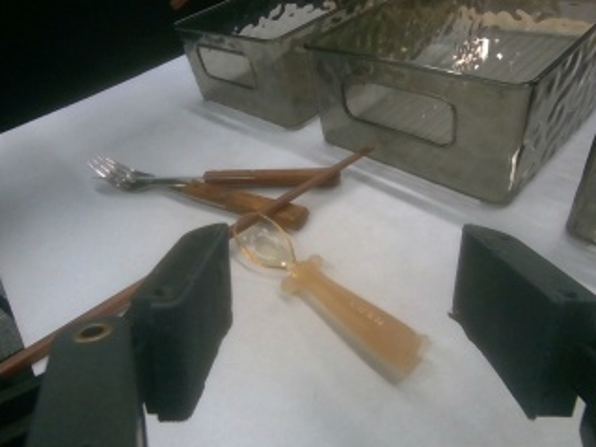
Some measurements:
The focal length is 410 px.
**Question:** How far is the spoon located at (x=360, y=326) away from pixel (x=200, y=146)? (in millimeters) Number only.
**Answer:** 239

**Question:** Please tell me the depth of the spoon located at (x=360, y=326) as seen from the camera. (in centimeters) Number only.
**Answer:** 18.3

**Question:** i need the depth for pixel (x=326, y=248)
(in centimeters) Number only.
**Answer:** 23.8

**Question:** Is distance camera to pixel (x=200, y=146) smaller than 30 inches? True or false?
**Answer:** true

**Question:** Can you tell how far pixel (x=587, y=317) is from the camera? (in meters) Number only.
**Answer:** 0.066

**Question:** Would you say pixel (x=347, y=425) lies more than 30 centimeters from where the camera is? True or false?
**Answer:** false

